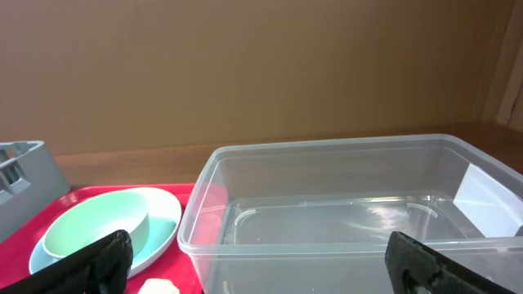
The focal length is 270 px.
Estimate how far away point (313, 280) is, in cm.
21.7
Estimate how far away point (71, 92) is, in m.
0.586
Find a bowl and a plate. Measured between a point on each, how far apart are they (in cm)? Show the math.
Bowl: at (115, 211), depth ≈ 37.7 cm
Plate: at (162, 201), depth ≈ 40.0 cm
Offset across the image ≈ 5.9 cm
Depth offset = 40.0 - 37.7 = 2.3 cm
Total distance = sqrt(offset across the image^2 + depth offset^2) = sqrt(5.9^2 + 2.3^2) = 6.3 cm
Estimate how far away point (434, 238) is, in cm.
30.3
